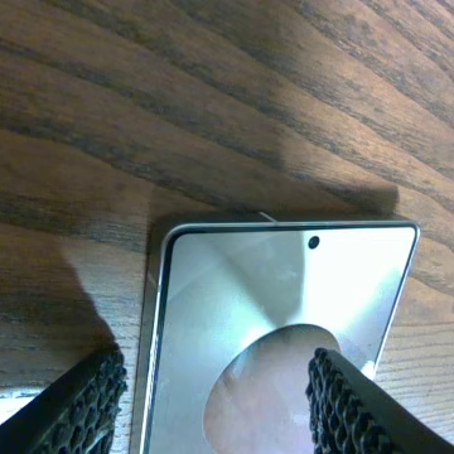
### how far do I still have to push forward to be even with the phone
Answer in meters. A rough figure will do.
Around 0.01 metres to go.

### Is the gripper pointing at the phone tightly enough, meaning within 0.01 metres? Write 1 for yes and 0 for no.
0

